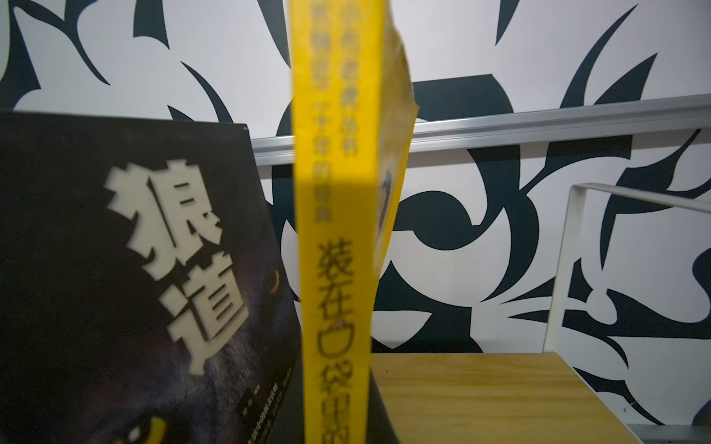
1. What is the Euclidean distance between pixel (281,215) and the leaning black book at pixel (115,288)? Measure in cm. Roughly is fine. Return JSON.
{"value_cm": 26}
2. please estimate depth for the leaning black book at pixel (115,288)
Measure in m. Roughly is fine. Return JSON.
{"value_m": 0.09}
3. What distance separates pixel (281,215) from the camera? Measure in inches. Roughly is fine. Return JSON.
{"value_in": 14}
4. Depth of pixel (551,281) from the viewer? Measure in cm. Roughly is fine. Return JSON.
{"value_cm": 35}
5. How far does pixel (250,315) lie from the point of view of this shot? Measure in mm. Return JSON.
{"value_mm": 169}
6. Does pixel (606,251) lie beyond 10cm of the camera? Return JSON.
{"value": true}
